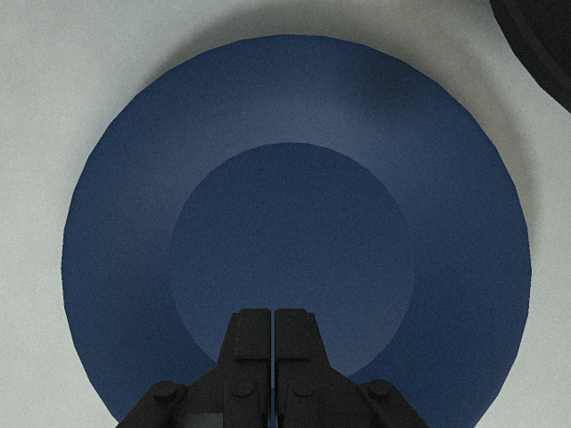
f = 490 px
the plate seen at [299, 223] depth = 216 mm.
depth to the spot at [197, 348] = 221 mm.
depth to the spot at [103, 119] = 231 mm.
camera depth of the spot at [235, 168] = 220 mm.
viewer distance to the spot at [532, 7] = 197 mm.
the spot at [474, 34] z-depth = 212 mm.
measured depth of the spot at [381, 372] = 210 mm.
